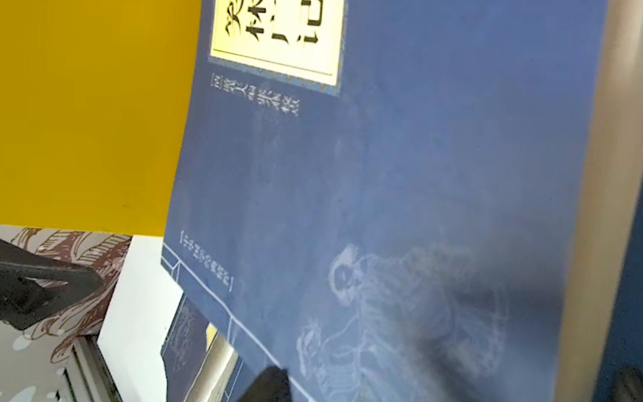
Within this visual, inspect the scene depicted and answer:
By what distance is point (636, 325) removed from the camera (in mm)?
97

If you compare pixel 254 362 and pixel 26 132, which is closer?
pixel 254 362

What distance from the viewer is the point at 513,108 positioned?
0.278ft

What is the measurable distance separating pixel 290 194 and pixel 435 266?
0.060 metres

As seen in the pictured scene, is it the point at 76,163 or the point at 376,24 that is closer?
the point at 376,24

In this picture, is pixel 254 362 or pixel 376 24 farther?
pixel 254 362

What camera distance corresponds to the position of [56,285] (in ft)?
1.099

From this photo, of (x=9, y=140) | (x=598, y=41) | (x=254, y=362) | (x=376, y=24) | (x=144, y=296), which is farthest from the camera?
(x=144, y=296)

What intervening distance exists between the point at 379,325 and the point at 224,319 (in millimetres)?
83

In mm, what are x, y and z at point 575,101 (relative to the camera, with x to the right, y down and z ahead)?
(42, -15, 74)

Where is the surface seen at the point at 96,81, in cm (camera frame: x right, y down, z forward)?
(-8.2, -4.4, 21.1)

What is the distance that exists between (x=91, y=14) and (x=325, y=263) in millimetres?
133

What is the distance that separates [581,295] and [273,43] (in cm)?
11.7

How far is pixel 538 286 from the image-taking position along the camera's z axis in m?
0.084

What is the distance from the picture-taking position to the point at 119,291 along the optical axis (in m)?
0.746

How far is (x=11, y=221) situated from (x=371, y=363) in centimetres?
15.1

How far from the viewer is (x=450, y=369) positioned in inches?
4.13

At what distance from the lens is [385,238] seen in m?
0.120

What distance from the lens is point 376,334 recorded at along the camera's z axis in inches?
4.92

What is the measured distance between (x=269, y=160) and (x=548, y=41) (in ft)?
0.341

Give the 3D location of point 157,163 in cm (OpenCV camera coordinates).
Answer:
(-6.5, -1.7, 23.3)

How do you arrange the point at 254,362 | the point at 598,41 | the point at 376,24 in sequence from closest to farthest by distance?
the point at 598,41 → the point at 376,24 → the point at 254,362

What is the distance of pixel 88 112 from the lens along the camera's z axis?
0.213 metres
